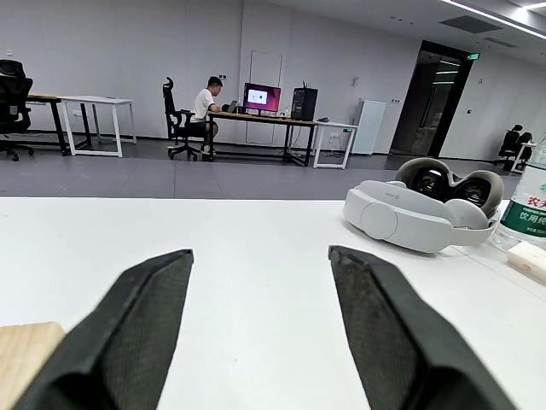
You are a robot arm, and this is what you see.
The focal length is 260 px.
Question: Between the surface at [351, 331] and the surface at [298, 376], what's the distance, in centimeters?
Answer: roughly 11.1 cm

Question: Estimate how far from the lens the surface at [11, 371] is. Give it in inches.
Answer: roughly 5.2 in

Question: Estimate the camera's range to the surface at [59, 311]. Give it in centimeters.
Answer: roughly 19.7 cm

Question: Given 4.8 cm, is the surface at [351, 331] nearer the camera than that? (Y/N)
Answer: N

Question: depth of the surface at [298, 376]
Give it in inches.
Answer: roughly 6.8 in

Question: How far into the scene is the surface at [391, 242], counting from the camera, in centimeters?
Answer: roughly 35.0 cm

